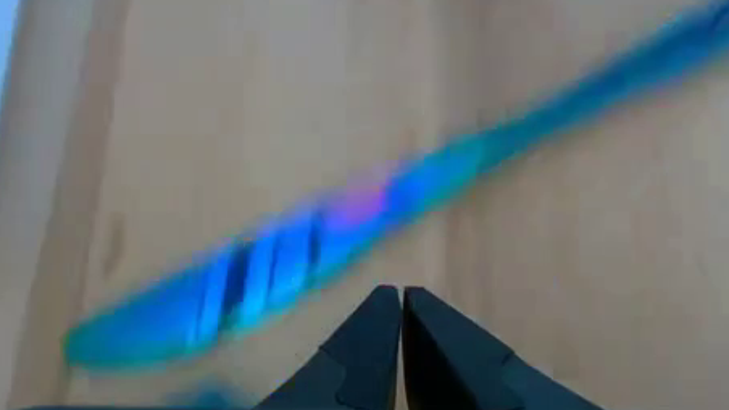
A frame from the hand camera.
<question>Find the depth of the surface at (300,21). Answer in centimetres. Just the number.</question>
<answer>16.3</answer>
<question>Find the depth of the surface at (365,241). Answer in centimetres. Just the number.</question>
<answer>14.1</answer>
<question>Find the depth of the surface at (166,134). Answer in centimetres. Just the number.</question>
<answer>15.1</answer>
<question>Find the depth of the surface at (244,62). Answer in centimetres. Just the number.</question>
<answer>15.9</answer>
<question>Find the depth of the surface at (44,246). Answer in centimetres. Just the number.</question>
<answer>14.1</answer>
